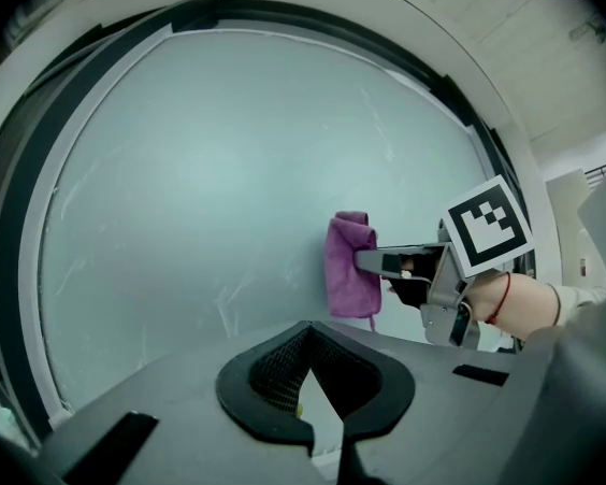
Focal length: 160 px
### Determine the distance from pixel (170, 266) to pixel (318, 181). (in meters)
~0.262 m

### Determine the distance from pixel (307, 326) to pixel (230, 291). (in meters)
~0.146 m

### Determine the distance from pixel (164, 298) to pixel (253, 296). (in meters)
~0.126 m

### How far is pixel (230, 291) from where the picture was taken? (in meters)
~0.204 m

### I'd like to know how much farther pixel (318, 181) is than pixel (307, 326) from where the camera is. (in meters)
~0.166 m

